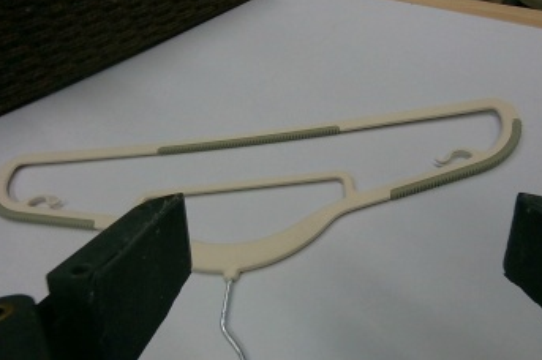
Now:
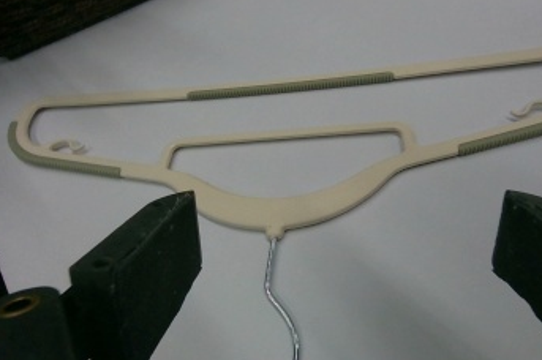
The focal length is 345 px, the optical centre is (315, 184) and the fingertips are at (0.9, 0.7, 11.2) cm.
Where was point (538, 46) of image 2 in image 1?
[460, 100]
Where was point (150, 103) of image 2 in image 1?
[123, 158]
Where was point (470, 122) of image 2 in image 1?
[402, 169]
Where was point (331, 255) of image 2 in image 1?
[280, 292]
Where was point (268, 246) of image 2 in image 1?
[224, 287]
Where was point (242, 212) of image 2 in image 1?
[203, 257]
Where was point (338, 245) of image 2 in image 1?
[287, 283]
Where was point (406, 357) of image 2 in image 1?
out of view
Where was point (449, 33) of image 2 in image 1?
[388, 90]
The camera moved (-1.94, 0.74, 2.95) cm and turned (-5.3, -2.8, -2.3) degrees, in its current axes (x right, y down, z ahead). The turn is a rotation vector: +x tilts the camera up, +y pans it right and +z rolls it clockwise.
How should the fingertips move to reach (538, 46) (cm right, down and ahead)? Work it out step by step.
Match in image 1: (460, 100)
Lens distortion: small
Corrected for the turn = (460, 100) rotated by (5.3, 2.8, 2.3) degrees = (489, 70)
Disparity in x = 489 - 538 = -49 px
Pixels from centre = 489 - 315 = 174 px
Depth = (focal length * move right - pixels from centre * move ahead) / disparity = (345 * (-1.94) - 174 * 2.95) / (-49) = (-669.3 - 513.3) / (-49) = -1182.6 / (-49) = 24.1 cm
Right of the camera ~ 15.7 cm
Down from the camera ~ -9.8 cm
Offset = (right, down, depth) - fingertips = (15.7, -9.8, 24.1) - (0.9, 0.7, 11.2) = (14.8, -10.5, 12.9) cm
If I closed now, would that point be between the fingertips? no
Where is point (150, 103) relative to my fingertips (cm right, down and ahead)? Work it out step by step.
Match in image 1: (123, 158)
Lens distortion: small, but there's too little parallax to triangulate reliably
Depth ~ 25.2 cm
Right of the camera = (x - centre x) * depth / focal length = (150 - 315) * 25.2 / 345 = -12.1 cm
Down from the camera = (y - centre y) * depth / focal length = (103 - 184) * 25.2 / 345 = -5.9 cm
Offset = (right, down, depth) - fingertips = (-12.1, -5.9, 25.2) - (0.9, 0.7, 11.2) = (-13.0, -6.6, 14.0) cm
If I closed now, would that point be between the fingertips? no
